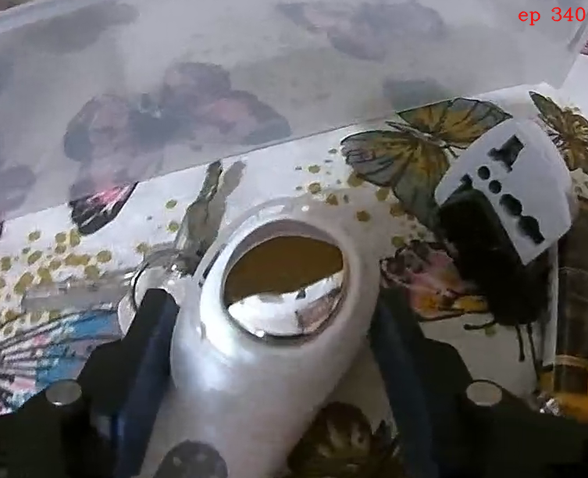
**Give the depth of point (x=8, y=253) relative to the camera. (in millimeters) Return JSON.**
{"answer_mm": 132}

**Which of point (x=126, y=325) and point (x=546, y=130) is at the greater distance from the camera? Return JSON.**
{"answer": "point (x=546, y=130)"}

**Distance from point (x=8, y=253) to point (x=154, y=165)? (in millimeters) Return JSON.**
{"answer_mm": 56}

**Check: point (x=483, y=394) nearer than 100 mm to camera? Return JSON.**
{"answer": true}

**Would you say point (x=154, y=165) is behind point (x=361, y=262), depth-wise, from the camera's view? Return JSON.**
{"answer": true}

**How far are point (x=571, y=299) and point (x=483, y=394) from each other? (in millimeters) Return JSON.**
{"answer_mm": 70}

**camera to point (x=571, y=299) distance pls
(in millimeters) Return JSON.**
{"answer_mm": 127}

